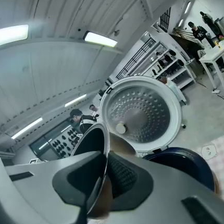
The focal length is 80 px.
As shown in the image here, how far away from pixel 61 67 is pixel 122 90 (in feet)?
7.592

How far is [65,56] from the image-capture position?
1505 mm

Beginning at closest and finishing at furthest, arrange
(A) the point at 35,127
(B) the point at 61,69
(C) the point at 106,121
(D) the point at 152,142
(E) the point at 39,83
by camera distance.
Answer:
(D) the point at 152,142 < (C) the point at 106,121 < (E) the point at 39,83 < (B) the point at 61,69 < (A) the point at 35,127

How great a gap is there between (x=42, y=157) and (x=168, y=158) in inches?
191.33

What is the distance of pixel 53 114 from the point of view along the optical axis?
129.96 inches

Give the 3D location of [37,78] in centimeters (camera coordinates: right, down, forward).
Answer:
(-175.5, -80.4, 133.2)

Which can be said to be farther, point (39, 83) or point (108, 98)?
point (39, 83)

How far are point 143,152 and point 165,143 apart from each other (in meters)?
0.099

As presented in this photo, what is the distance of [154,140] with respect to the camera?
249 mm

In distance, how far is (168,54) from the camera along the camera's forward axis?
192.6cm

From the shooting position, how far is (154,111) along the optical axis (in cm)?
21.9

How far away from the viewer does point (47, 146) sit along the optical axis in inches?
121.86

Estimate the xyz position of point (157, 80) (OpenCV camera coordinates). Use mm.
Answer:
(112, -77, 176)

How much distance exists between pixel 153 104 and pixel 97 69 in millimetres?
3531

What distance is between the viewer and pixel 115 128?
0.307 meters

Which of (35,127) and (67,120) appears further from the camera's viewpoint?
(67,120)

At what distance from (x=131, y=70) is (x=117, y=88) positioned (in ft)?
11.095

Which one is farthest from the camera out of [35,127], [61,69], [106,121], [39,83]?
[35,127]

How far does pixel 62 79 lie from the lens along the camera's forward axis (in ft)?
6.915

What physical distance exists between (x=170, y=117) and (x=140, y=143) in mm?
142

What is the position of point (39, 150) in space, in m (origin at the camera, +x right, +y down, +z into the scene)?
(-3.584, 1.925, 2.793)

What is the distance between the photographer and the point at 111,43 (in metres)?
1.752

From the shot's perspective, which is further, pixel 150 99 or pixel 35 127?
pixel 35 127
